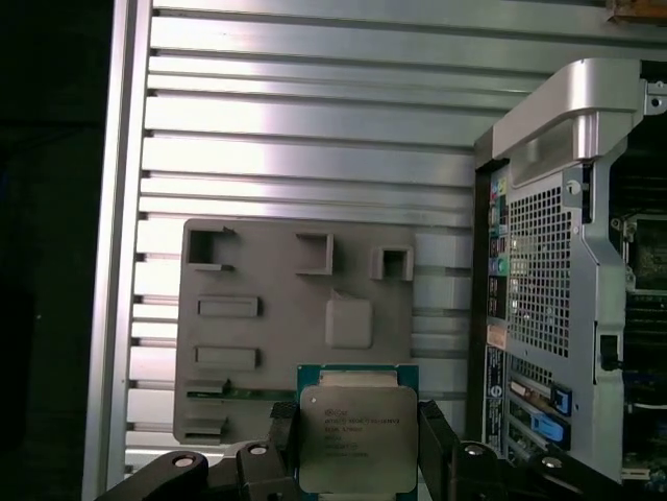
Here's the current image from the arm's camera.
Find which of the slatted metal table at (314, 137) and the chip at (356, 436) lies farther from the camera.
The slatted metal table.
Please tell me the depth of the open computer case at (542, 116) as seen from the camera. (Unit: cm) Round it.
About 27 cm.
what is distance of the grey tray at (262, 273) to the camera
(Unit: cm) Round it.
About 39 cm.
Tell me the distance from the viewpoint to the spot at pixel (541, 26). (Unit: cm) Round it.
About 41 cm.
